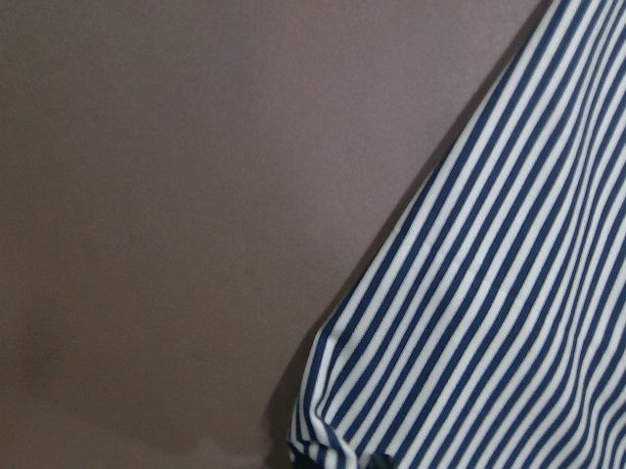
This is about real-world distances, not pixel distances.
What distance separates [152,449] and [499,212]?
0.470 feet

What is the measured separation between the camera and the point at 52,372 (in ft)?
0.473

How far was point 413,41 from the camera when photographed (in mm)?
158

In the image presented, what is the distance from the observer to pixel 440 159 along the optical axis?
160 millimetres

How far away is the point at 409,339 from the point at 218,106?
0.334ft

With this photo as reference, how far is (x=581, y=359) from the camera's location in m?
0.167

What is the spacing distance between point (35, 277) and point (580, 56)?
20.1 cm

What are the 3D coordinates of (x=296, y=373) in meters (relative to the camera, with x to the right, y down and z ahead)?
(-0.006, 0.047, 0.155)

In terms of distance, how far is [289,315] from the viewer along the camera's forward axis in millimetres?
154

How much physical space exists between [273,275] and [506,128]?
9.7 centimetres

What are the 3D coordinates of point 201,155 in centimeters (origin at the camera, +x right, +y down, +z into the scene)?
(-3.7, -2.7, 14.9)

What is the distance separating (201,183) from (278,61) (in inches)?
1.89

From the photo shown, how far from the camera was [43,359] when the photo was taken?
0.471ft

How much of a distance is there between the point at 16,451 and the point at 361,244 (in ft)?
0.425

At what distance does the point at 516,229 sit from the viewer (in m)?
0.163

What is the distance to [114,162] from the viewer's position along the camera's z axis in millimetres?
145

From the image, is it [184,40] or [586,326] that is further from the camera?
[586,326]

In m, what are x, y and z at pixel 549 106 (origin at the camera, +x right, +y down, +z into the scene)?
(0.084, -0.047, 0.163)

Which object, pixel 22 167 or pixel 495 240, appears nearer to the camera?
pixel 22 167

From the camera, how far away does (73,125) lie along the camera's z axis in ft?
0.469
